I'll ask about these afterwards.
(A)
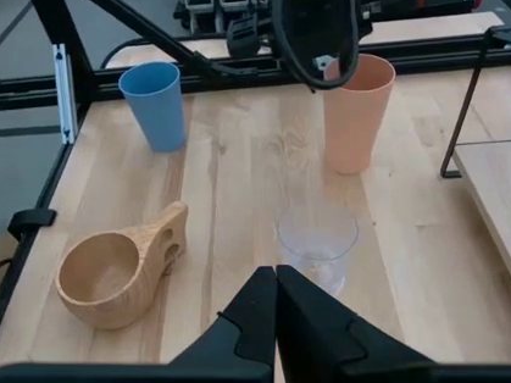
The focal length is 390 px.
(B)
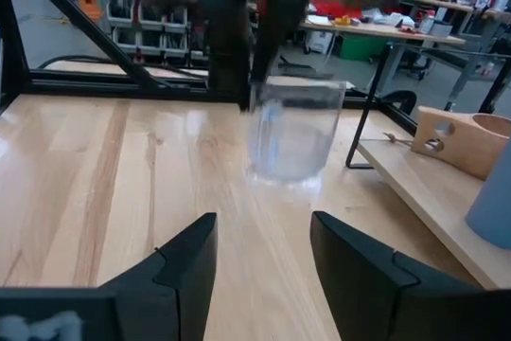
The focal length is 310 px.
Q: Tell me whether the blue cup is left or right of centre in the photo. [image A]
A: Left.
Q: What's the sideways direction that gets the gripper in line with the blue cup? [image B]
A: Right.
